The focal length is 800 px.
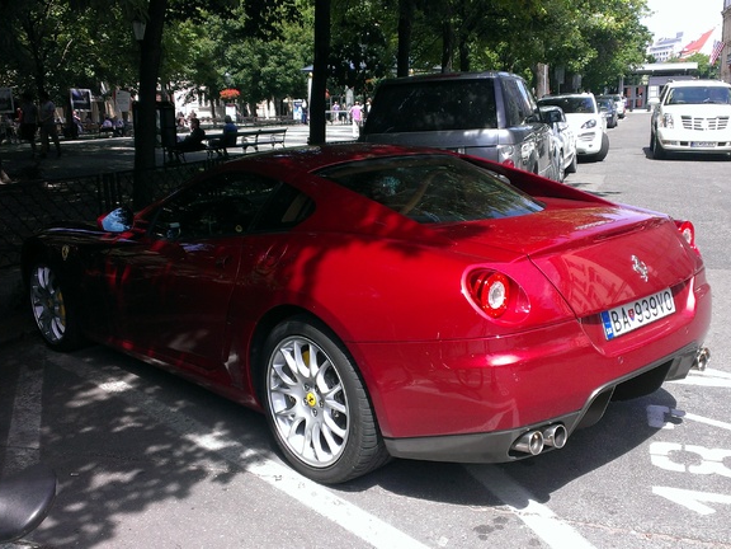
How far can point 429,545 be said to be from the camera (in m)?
3.23

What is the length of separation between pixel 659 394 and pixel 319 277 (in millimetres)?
2420

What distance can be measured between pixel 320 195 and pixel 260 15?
12482 mm

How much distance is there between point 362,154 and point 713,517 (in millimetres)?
2522

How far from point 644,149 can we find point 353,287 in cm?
2283

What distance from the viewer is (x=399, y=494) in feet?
12.1

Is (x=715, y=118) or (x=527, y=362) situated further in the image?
(x=715, y=118)

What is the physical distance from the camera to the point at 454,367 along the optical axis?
10.4 ft

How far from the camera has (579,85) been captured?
62308 millimetres

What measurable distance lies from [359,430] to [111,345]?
96.7 inches

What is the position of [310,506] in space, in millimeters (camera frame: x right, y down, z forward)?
(-248, 1040, 3595)

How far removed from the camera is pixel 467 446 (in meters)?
3.25

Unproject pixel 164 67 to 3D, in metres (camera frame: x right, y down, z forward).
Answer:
(-9.44, -9.68, 37.58)

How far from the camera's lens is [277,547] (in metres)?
3.28

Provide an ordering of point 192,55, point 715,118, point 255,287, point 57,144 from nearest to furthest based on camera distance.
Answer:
1. point 255,287
2. point 715,118
3. point 57,144
4. point 192,55

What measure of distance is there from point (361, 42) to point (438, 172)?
454 inches

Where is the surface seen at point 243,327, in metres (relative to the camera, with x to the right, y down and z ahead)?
(-0.61, 0.26, 4.02)

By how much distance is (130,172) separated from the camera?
956cm

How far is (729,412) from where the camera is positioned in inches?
178

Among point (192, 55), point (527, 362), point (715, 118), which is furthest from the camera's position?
point (192, 55)

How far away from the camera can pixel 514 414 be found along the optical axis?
124 inches

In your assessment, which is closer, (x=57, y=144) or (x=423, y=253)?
(x=423, y=253)

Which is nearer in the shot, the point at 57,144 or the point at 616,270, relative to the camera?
the point at 616,270
